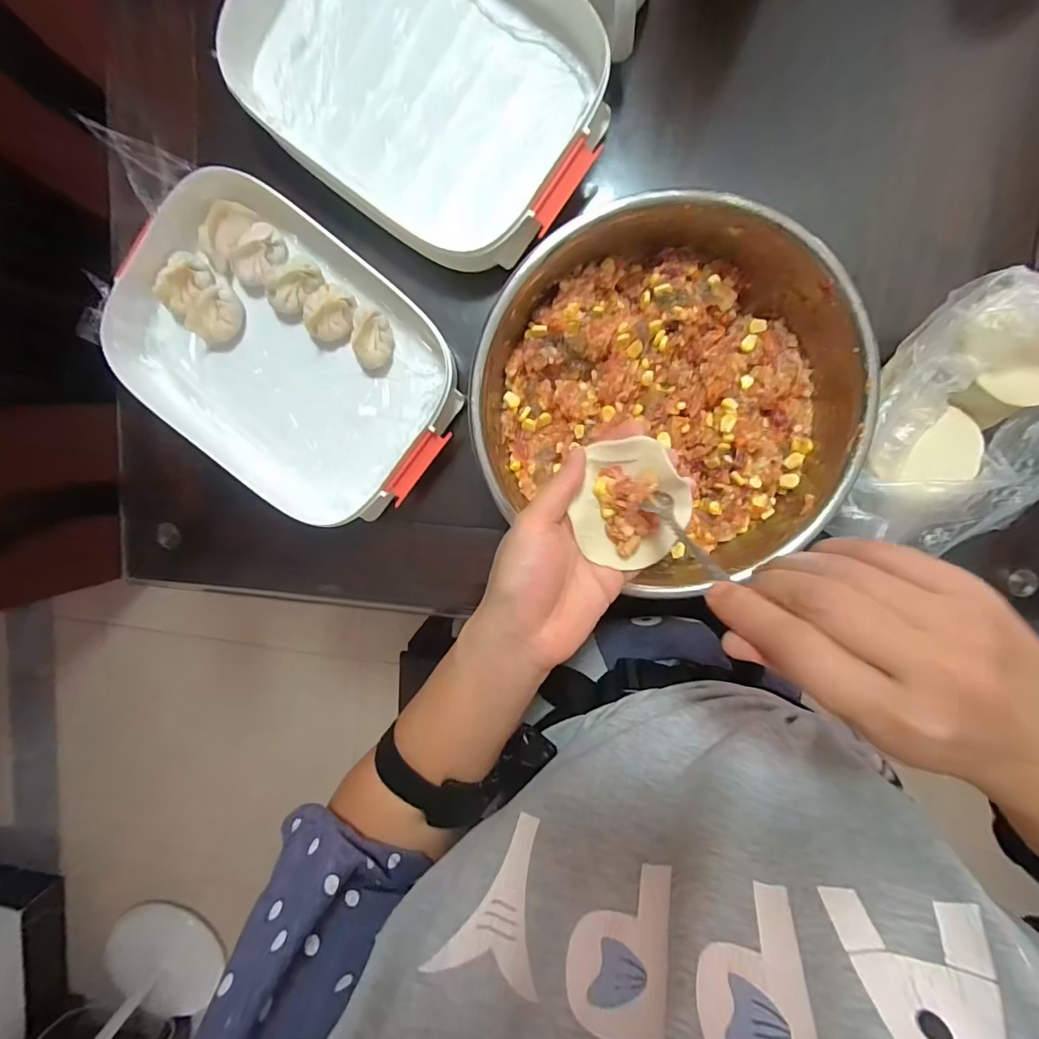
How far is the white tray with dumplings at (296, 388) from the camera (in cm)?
42.5
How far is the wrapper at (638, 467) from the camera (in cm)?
28.3
